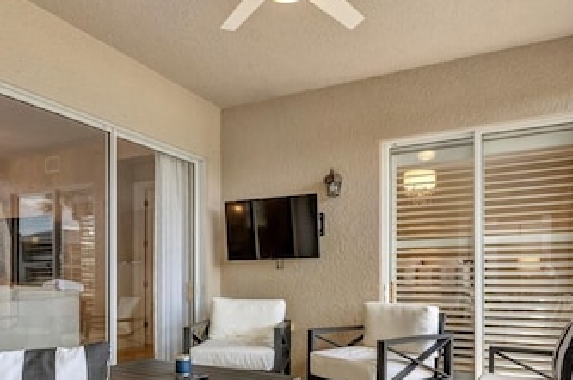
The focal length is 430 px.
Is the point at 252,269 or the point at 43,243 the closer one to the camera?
the point at 43,243

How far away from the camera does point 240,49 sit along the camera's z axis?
12.3 feet

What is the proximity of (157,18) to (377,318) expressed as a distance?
2.84 meters

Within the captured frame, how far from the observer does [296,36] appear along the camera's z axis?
353cm

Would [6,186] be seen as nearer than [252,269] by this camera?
Yes

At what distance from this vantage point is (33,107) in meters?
3.28

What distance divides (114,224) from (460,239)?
303cm

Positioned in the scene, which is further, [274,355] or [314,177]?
[314,177]

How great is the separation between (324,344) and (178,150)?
7.87ft

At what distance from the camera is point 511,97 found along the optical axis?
362 centimetres

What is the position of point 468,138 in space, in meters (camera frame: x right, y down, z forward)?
(1.63, -0.43, 3.86)

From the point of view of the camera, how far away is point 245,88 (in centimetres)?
452

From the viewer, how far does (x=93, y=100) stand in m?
3.61

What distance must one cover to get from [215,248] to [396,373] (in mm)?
2543

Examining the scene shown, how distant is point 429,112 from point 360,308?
6.20 ft

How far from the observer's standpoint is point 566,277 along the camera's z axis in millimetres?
3317

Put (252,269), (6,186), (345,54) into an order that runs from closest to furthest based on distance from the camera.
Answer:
(6,186)
(345,54)
(252,269)

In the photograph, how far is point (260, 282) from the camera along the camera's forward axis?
451 centimetres

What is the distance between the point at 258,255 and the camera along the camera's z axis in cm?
439

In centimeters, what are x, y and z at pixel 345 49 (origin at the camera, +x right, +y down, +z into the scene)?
(49, -110, 371)

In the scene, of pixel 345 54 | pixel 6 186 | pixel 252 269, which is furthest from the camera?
pixel 252 269

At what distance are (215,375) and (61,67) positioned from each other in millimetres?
2503

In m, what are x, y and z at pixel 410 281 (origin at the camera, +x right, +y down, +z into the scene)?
(1.18, 0.87, 3.91)
